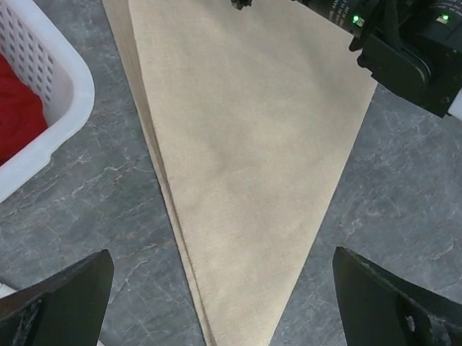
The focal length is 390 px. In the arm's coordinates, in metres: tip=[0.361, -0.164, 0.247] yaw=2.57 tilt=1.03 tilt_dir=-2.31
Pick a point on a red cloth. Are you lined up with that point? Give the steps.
Red cloth: pixel (8, 110)
Where the gripper would land if lowered straight down: (161, 260)
Error right in the image ≈ -0.126 m
Error up in the image ≈ 0.115 m
Image right, in the arm's axes = (cos(yaw), sin(yaw)) = (cos(2.57), sin(2.57)) = (-0.841, 0.541)
Image up, in the arm's axes = (-sin(yaw), cos(yaw)) = (-0.541, -0.841)
Move = error right × image right + error up × image up = -0.126 × (-0.841, 0.541) + 0.115 × (-0.541, -0.841) = (0.044, -0.165) m
New position = tip + move = (0.361, -0.164) + (0.044, -0.165) = (0.405, -0.329) m
Length of the move = √(0.044² + (-0.165)²) = 0.171 m
Lined up (within 0.02 m)? 0.171 ≥ 0.02, so no
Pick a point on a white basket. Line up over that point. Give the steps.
White basket: pixel (35, 47)
Where the gripper would land if lowered straight down: (161, 260)
Error right in the image ≈ -0.102 m
Error up in the image ≈ 0.152 m
Image right, in the arm's axes = (cos(yaw), sin(yaw)) = (cos(2.57), sin(2.57)) = (-0.841, 0.541)
Image up, in the arm's axes = (-sin(yaw), cos(yaw)) = (-0.541, -0.841)
Move = error right × image right + error up × image up = -0.102 × (-0.841, 0.541) + 0.152 × (-0.541, -0.841) = (0.004, -0.183) m
New position = tip + move = (0.361, -0.164) + (0.004, -0.183) = (0.365, -0.347) m
Length of the move = √(0.004² + (-0.183)²) = 0.183 m
Lined up to begin with (within 0.02 m)? 0.183 ≥ 0.02, so no
